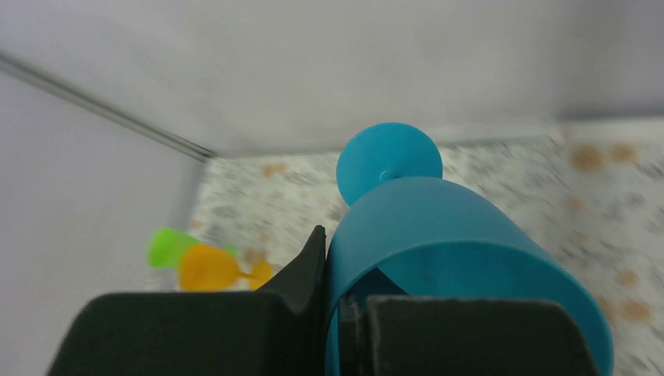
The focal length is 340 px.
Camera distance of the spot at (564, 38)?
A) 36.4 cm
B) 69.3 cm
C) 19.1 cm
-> A
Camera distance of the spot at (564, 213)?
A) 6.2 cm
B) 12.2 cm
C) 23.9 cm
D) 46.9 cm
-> D
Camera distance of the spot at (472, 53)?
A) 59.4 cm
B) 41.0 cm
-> B
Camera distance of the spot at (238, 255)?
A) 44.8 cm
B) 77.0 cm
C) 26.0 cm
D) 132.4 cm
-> B
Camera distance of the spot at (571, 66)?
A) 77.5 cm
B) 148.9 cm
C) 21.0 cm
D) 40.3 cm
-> D
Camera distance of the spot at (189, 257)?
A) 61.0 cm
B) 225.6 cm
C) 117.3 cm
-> A
